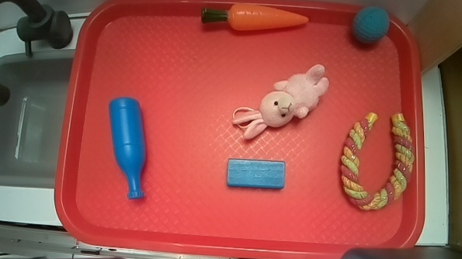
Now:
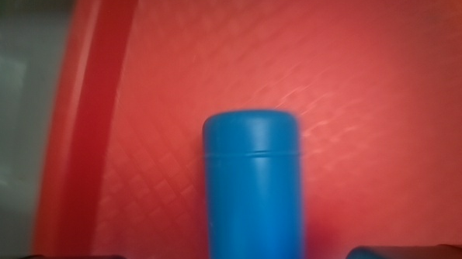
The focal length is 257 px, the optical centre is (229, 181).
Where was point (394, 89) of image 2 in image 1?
[180, 87]
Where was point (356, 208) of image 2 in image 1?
[171, 131]
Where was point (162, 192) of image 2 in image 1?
[100, 136]
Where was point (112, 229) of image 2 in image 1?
[82, 152]
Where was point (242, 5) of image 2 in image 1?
[124, 68]
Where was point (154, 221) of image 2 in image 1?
[97, 147]
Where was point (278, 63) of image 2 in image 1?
[137, 86]
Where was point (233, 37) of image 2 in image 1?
[121, 79]
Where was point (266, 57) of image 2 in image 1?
[133, 84]
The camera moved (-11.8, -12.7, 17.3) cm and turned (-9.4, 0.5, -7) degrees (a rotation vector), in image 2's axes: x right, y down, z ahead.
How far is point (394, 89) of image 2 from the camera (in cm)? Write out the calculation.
Same point in image 1: (180, 87)
Lens distortion: too large to triangulate
Depth by eye ≈ 11.0 cm
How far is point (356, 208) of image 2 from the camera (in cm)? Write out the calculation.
Same point in image 1: (171, 131)
Lens distortion: small
Without the rotation = (171, 131) rotated by (9.4, -0.5, 7) degrees = (175, 78)
Parallax in x = 175 - 356 = -181 px
Pixels from centre = 175 - 229 = -54 px
Depth = (focal length × move right - pixels from centre × move ahead) / parallax = (257 × (-11.8) - (-54) × 17.3) / (-181) = (-3032.6 - (-934.2)) / (-181) = -2098.4 / (-181) = 11.6 cm
